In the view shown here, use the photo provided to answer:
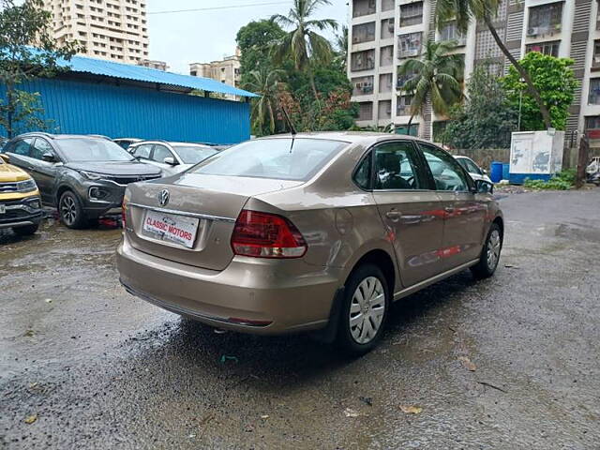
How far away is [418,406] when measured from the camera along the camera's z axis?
2697 mm

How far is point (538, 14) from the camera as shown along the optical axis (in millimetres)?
33844

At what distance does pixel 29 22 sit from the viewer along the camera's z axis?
37.8 ft

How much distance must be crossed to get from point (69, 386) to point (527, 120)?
31023 millimetres

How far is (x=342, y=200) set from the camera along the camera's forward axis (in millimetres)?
3066

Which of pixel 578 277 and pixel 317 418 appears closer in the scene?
pixel 317 418

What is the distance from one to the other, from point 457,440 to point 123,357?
2.25 metres

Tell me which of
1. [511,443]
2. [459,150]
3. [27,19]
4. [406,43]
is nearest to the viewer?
[511,443]

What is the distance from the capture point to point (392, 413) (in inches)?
103

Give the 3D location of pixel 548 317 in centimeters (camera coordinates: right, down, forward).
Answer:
(224, 83, 414)

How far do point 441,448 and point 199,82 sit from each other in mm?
20425

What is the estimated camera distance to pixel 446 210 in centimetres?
418

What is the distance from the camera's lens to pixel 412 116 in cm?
3056

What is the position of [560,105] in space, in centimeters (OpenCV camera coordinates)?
(1655, -761, 2931)

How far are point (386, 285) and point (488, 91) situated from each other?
27558mm

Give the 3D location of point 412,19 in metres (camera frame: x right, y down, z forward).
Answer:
(10.05, -18.32, 41.00)

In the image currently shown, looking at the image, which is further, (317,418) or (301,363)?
(301,363)

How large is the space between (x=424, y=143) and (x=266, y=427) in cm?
289

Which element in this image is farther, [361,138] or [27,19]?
[27,19]

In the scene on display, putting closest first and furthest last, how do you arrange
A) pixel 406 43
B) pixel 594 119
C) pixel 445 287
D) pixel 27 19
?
1. pixel 445 287
2. pixel 27 19
3. pixel 594 119
4. pixel 406 43

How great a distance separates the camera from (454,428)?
2479 mm

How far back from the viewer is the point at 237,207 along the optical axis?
8.94 feet

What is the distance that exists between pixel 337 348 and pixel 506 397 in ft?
3.66
